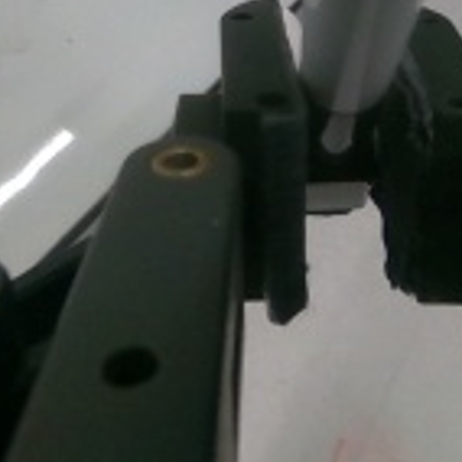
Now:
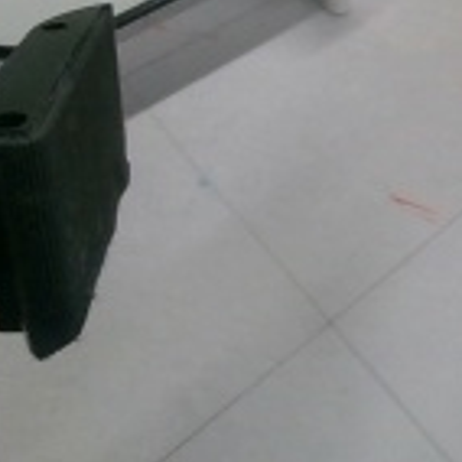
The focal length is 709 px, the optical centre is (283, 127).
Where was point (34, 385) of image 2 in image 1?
out of view
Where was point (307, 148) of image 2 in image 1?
out of view
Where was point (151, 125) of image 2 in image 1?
out of view
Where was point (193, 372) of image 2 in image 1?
out of view
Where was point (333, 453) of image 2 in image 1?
out of view
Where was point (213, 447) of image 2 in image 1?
out of view
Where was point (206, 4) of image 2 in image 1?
out of view
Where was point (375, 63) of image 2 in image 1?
out of view
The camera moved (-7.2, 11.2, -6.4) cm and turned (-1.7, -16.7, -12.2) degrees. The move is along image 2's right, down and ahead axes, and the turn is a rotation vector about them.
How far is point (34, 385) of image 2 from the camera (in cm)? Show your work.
Same point in image 1: out of view, so can't triangulate
Depth by eye ≈ 15.5 cm
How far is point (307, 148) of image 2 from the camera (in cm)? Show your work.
Same point in image 1: out of view, so can't triangulate
Depth by eye ≈ 20.0 cm
